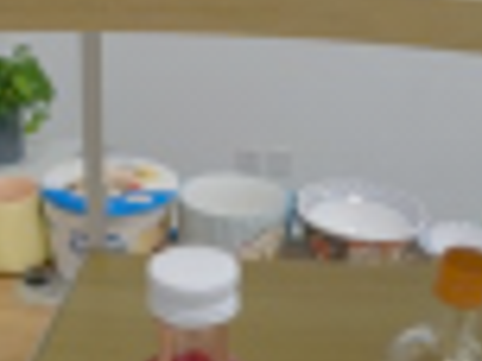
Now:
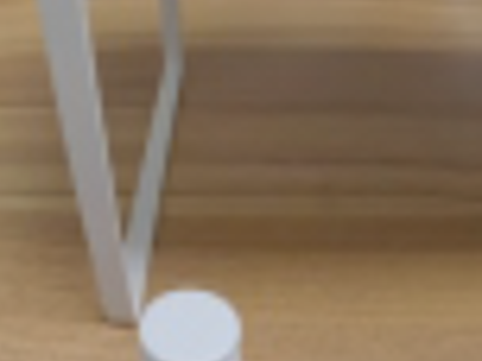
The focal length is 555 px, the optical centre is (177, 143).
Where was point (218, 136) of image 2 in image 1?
out of view
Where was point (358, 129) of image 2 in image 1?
out of view
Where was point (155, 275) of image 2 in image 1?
out of view
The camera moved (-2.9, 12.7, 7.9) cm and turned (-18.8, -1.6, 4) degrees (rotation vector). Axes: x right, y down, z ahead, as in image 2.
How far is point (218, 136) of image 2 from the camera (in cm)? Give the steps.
Same point in image 1: out of view, so can't triangulate
Estimated depth ≈ 30.5 cm
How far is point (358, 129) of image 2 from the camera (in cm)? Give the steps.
Same point in image 1: out of view, so can't triangulate
Estimated depth ≈ 30.1 cm
